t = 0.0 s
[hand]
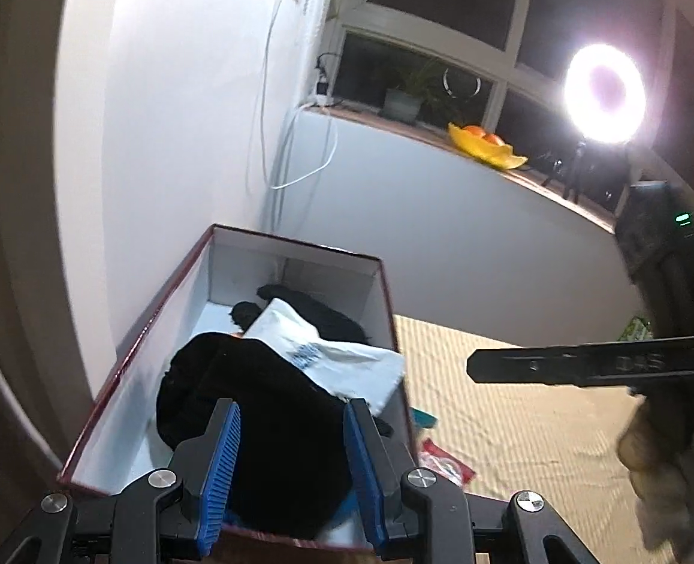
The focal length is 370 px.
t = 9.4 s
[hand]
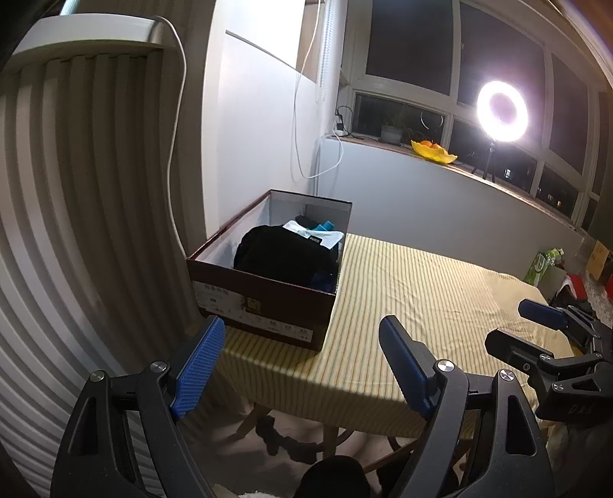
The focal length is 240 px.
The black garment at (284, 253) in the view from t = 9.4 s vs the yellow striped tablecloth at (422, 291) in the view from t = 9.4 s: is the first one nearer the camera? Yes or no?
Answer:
yes
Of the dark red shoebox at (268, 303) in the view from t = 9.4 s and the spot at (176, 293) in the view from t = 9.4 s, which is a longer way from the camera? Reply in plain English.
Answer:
Probably the spot at (176, 293) in the view from t = 9.4 s.
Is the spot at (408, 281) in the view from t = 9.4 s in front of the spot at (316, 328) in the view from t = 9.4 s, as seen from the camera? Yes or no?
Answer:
no
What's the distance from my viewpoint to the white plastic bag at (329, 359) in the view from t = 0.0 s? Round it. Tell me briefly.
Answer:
Looks like 25 cm.
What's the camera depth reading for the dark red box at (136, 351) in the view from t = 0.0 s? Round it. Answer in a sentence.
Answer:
It's 20 cm away.
